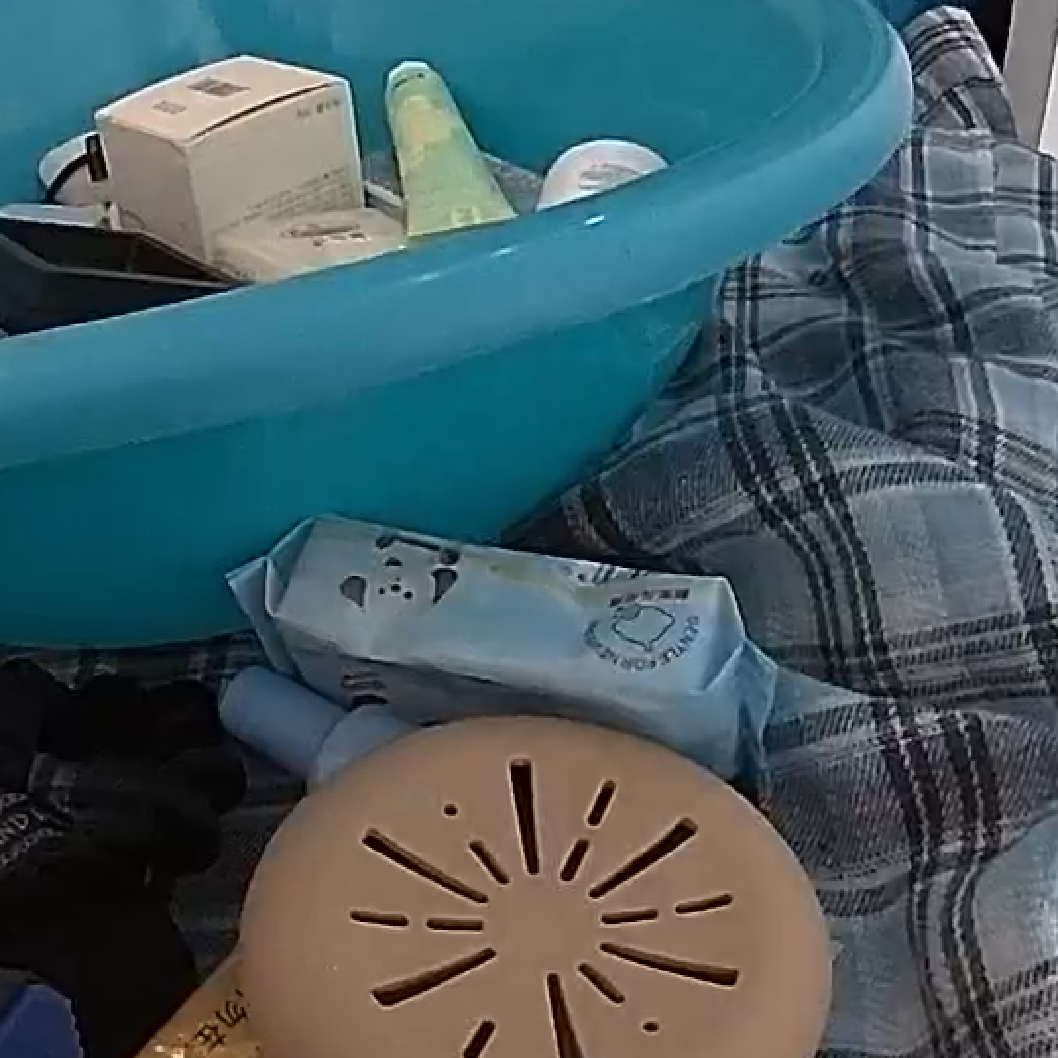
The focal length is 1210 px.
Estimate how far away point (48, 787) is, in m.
0.179
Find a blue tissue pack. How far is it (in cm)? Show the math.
Position in the image: (433, 628)
Endpoints: (232, 588), (774, 687)
Size in the image = sqrt((774 - 232)**2 + (687 - 588)**2) = 551 px
Actual size ~ 9.0 cm
Distance from the camera = focal length * actual size / size in the image = 1210 * 9.0 / 551 = 19.8 cm
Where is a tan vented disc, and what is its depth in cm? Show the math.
Position in the image: (531, 956)
Endpoints: (242, 967), (830, 967)
Size in the image = 830 - 242 = 588 px
Actual size ~ 7.9 cm
Distance from the camera = focal length * actual size / size in the image = 1210 * 7.9 / 588 = 16.3 cm
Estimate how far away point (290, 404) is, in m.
0.145
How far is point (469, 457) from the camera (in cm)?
20.5
